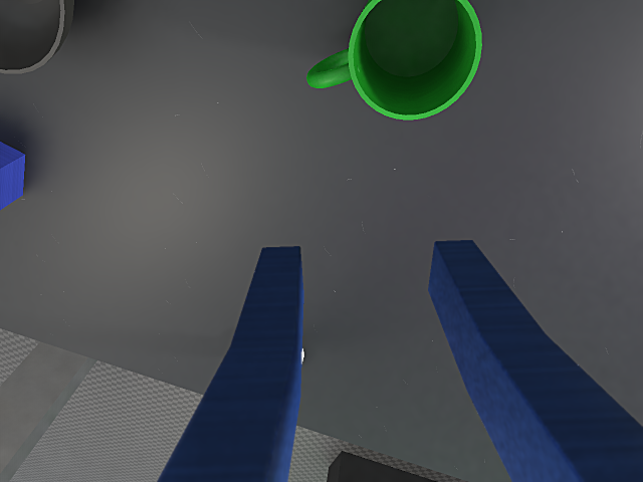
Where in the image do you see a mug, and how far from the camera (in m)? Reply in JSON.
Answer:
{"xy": [407, 56], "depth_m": 0.310}

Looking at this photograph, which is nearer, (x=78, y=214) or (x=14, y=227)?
(x=78, y=214)

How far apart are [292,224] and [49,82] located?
0.865ft

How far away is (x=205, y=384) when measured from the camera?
2.105 feet

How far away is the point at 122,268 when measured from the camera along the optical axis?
1.679 ft

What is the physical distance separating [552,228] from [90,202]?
48.6 centimetres

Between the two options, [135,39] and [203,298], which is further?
[203,298]

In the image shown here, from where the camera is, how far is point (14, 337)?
6.953 ft

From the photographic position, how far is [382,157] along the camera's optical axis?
0.37 m

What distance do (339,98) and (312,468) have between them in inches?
102.43

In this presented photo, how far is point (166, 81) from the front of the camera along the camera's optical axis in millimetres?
357

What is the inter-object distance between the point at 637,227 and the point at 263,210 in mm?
354

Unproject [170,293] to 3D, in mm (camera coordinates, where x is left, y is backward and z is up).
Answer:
(198, -525, -69)

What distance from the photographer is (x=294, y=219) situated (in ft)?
1.39

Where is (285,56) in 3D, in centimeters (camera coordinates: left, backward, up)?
(2.9, -32.8, 15.0)

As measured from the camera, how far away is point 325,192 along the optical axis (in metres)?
0.40

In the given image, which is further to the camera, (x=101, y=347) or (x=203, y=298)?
(x=101, y=347)

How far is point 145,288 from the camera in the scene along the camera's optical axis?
52.8cm
